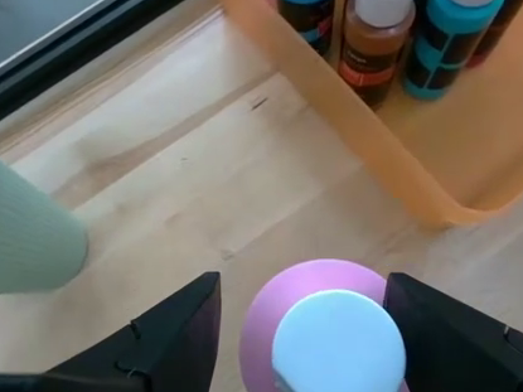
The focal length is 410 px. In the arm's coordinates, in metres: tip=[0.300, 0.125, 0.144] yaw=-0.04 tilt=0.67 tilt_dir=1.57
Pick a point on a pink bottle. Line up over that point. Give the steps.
Pink bottle: at (328, 356)
Where the gripper would land: (302, 297)
Error right in the picture ≈ 0.004 m
Error up in the picture ≈ -0.016 m
Picture right, in the arm's axes = (cos(yaw), sin(yaw)) = (cos(-0.04), sin(-0.04)) = (0.999, -0.040)
Picture up, in the arm's axes = (-sin(yaw), cos(yaw)) = (0.040, 0.999)
Move = error right · picture right + error up · picture up = 0.004 · (0.999, -0.040) + (-0.016) · (0.040, 0.999) = (0.003, -0.016) m
Goal = tip + move = (0.300, 0.125) + (0.003, -0.016) = (0.303, 0.109) m
Distance to move = √(0.003² + (-0.016)²) = 0.016 m
Already lined up (within 0.02 m)? 0.016 < 0.02, so yes
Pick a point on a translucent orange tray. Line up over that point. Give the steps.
Translucent orange tray: at (489, 148)
Where the gripper would land: (302, 297)
Error right in the picture ≈ 0.124 m
Error up in the picture ≈ 0.107 m
Picture right, in the arm's axes = (cos(yaw), sin(yaw)) = (cos(-0.04), sin(-0.04)) = (0.999, -0.040)
Picture up, in the arm's axes = (-sin(yaw), cos(yaw)) = (0.040, 0.999)
Move = error right · picture right + error up · picture up = 0.124 · (0.999, -0.040) + 0.107 · (0.040, 0.999) = (0.128, 0.102) m
Goal = tip + move = (0.300, 0.125) + (0.128, 0.102) = (0.428, 0.227) m
Distance to move = √(0.128² + 0.102²) = 0.164 m
Already lined up (within 0.02 m)? 0.164 ≥ 0.02, so no
